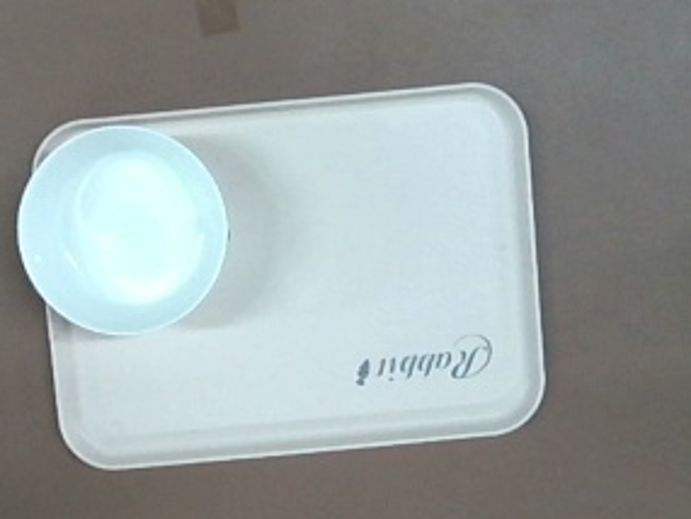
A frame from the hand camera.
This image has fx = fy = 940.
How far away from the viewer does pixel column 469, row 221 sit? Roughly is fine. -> 60 cm
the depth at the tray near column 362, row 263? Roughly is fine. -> 60 cm
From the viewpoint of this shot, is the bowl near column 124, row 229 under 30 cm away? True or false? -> false
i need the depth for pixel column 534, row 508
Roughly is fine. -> 62 cm
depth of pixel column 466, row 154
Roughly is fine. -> 60 cm
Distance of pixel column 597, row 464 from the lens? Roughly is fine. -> 63 cm
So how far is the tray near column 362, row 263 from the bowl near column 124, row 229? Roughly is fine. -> 15 cm
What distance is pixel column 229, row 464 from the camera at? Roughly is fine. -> 60 cm
